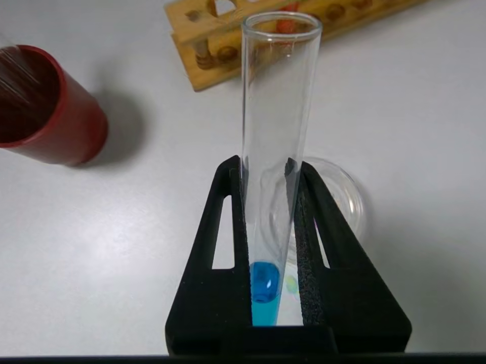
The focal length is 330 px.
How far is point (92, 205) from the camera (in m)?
0.320
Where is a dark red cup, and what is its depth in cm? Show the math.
Location: (50, 129)
Opposite edges: (21, 153), (51, 56)
Apparent size = √((51 - 21)² + (153 - 56)²) = 102 px
True size ≈ 7.9 cm
Distance from the camera = focal length × true size / apparent size = 330 × 7.9 / 102 = 25.6 cm
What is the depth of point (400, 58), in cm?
33.0
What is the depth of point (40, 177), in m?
0.328
